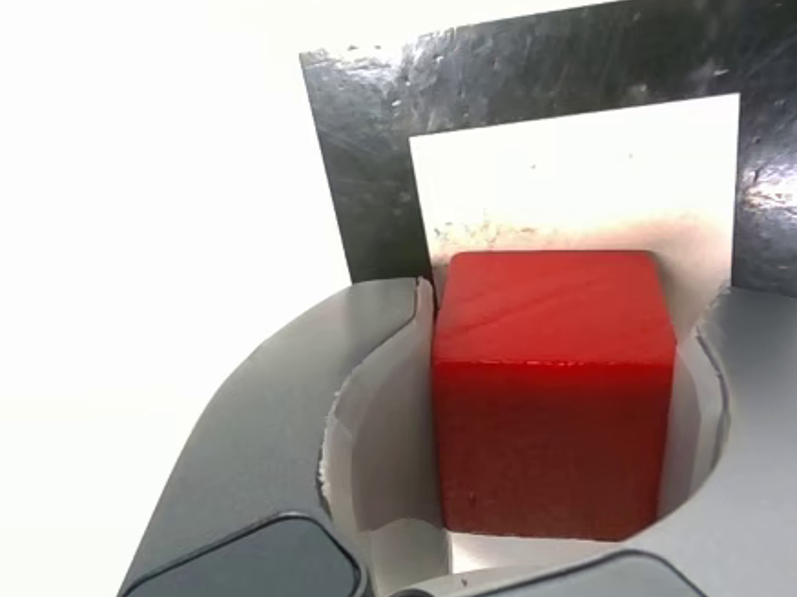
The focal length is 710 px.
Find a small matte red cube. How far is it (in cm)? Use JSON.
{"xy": [555, 340], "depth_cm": 11.5}
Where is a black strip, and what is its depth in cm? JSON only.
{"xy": [765, 39], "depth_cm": 12.2}
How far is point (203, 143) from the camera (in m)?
0.142
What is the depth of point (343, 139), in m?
0.139
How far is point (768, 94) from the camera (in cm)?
12.7
